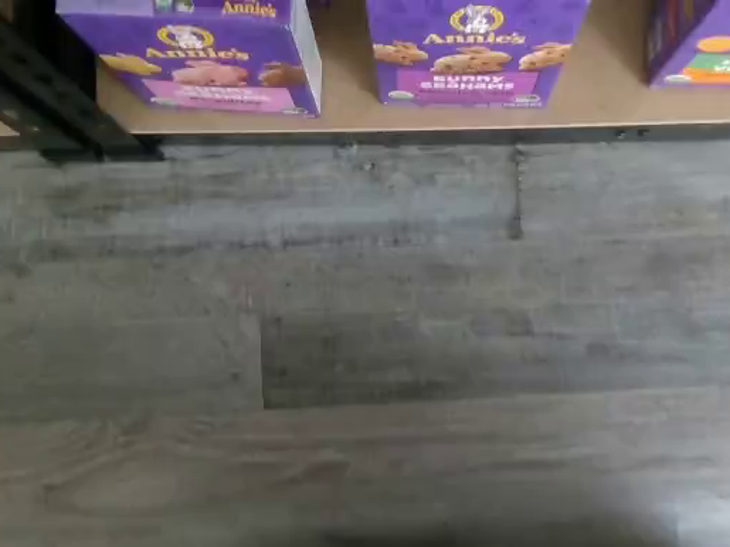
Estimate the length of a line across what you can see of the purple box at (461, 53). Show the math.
Actual size: about 13.5 cm
Endpoints: (374, 53), (567, 53)
Size in pixels = 567 - 374 = 193 px
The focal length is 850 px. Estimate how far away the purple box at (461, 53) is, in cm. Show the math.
Depth = focal length * actual size / size in pixels = 850 * 13.5 / 193 = 59.5 cm
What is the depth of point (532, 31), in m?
0.566
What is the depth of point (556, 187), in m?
0.786
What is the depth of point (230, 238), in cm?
77.6
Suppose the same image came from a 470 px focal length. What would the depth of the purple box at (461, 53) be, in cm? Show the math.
Depth = focal length * actual size / size in pixels = 470 * 13.5 / 193 = 32.9 cm
